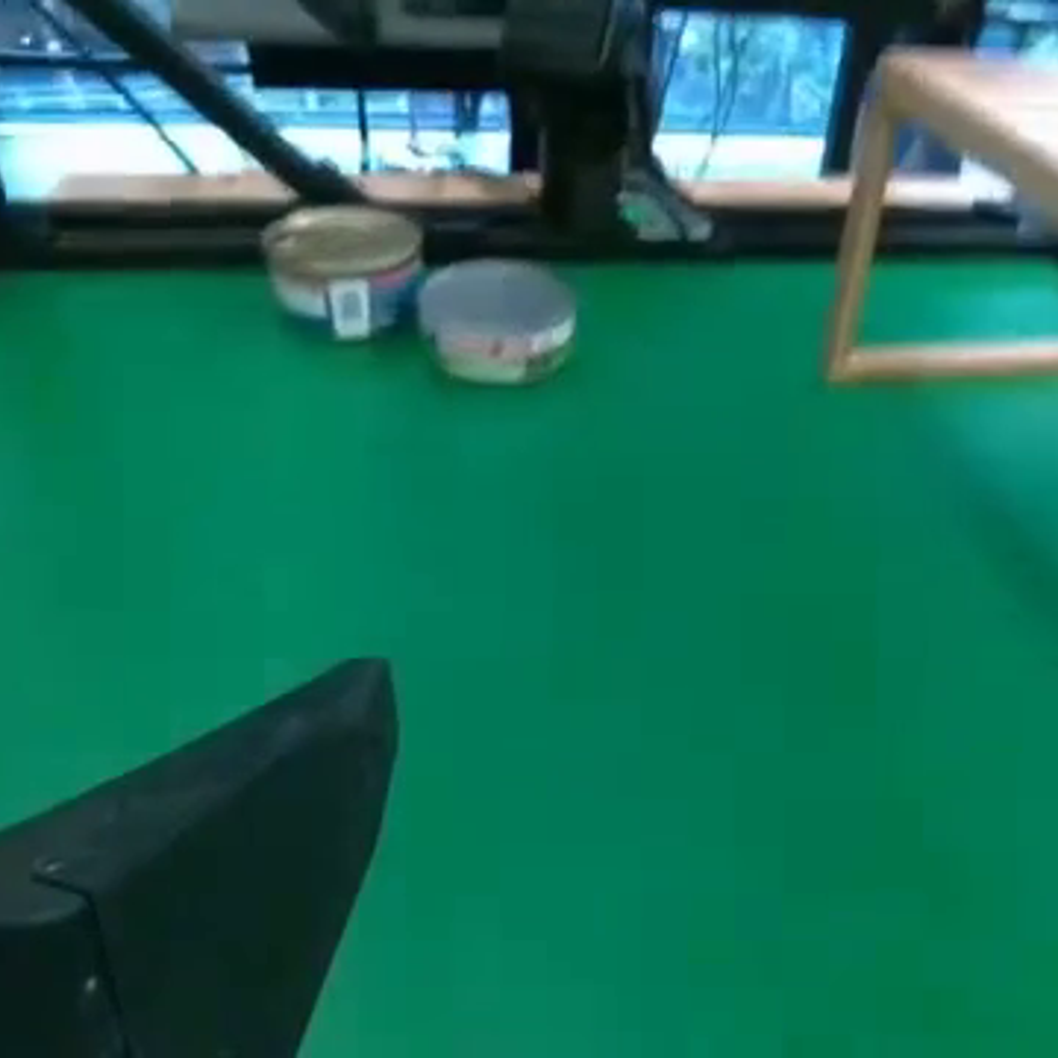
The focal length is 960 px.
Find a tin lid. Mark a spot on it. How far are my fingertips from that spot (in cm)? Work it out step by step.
Where the fingertips would meet: at (747, 696), depth ≈ 10.9 cm
Tin lid: at (330, 239), depth ≈ 54.5 cm
Forward = object depth - fingertip depth = 54.5 - 10.9 = 43.6 cm
Right of the fingertips ≈ -19.6 cm
Down from the fingertips ≈ -18.8 cm
Distance = √(forward² + right² + down²) = √(43.6² + (-19.6)² + (-18.8)²) = 51.4 cm
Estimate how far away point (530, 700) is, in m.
0.34
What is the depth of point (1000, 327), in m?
0.64
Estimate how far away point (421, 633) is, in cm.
36.8
